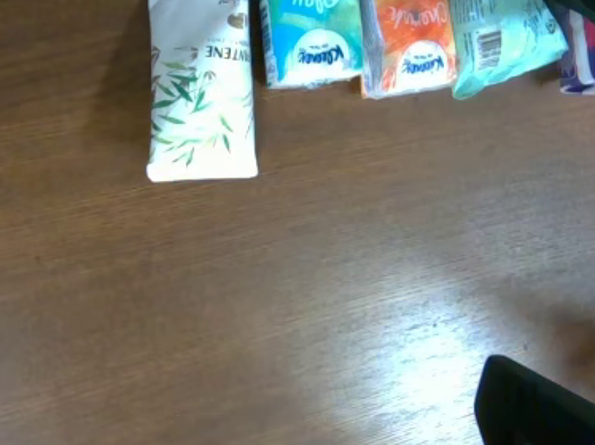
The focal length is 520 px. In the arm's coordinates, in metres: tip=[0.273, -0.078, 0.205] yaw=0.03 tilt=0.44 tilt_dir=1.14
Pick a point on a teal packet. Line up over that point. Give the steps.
Teal packet: at (311, 19)
Where the gripper would land: (149, 237)
Error right in the picture ≈ 0.086 m
Error up in the picture ≈ 0.124 m
Picture right, in the arm's axes = (cos(yaw), sin(yaw)) = (cos(0.03), sin(0.03)) = (1.000, 0.030)
Picture up, in the arm's axes = (-sin(yaw), cos(yaw)) = (-0.030, 1.000)
Move = error right × picture right + error up × picture up = 0.086 × (1.000, 0.030) + 0.124 × (-0.030, 1.000) = (0.082, 0.127) m
New position = tip + move = (0.273, -0.078) + (0.082, 0.127) = (0.355, 0.049) m
Length of the move = √(0.082² + 0.127²) = 0.151 m
Already lined up (within 0.02 m)? 0.151 ≥ 0.02, so no
